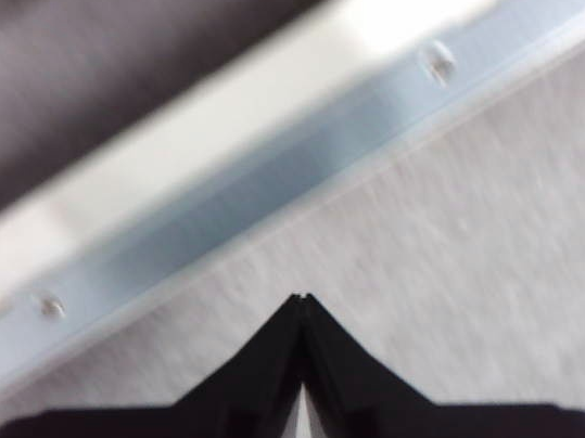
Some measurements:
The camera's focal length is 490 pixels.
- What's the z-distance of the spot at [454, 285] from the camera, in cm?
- About 20.1 cm from the camera.
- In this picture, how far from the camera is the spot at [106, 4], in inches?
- About 6.5 in from the camera.
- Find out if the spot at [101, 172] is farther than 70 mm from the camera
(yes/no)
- Yes.
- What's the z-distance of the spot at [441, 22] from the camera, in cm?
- Depth: 12.9 cm.
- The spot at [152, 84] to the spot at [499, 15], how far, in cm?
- Around 11.2 cm, point to point.
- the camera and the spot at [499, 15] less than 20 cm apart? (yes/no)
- Yes.
